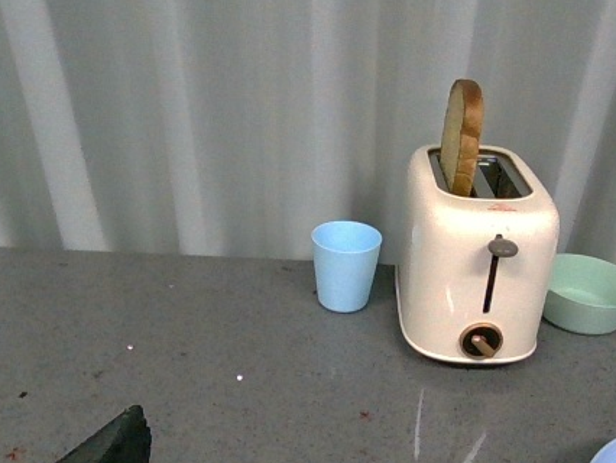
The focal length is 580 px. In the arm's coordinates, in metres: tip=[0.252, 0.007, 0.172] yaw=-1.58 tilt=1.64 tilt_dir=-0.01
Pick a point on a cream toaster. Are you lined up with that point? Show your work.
Cream toaster: pixel (477, 258)
Going straight down, the gripper lands: below the picture
Offset right in the picture ≈ 0.120 m
Offset up in the picture ≈ 0.388 m
Picture right, in the arm's axes = (cos(yaw), sin(yaw)) = (cos(-1.58), sin(-1.58)) = (-0.009, -1.000)
Picture up, in the arm's axes = (-sin(yaw), cos(yaw)) = (1.000, -0.009)
Move = offset right × picture right + offset up × picture up = 0.120 × (-0.009, -1.000) + 0.388 × (1.000, -0.009) = (0.387, -0.123) m
New position = tip + move = (0.252, 0.007) + (0.387, -0.123) = (0.639, -0.116) m
Length of the move = √(0.387² + (-0.123)²) = 0.406 m
Lined up (within 0.02 m)? 0.406 ≥ 0.02, so no
